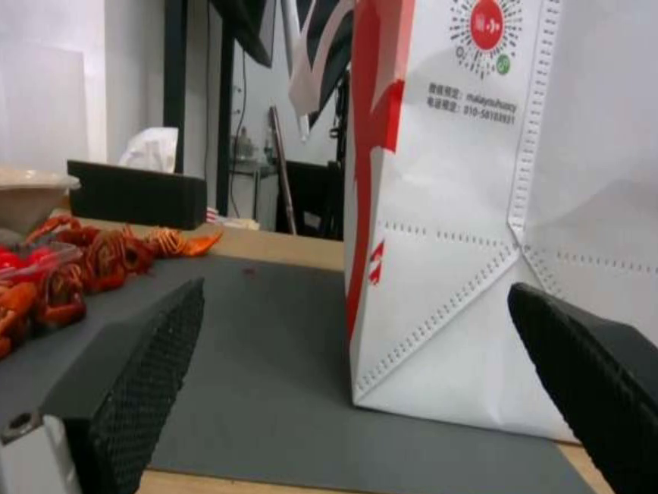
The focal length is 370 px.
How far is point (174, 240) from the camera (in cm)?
53.1
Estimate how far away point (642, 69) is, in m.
0.209
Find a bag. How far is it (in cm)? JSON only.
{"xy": [452, 228], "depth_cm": 23.2}
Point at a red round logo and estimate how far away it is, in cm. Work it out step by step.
Location: (488, 23)
Endpoints: (470, 25), (503, 25)
Apparent span = 503 - 470 = 33 px
True span ≈ 2.0 cm
Distance = focal length · true span / apparent span = 370 · 2.0 / 33 = 22.4 cm
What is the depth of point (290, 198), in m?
2.782
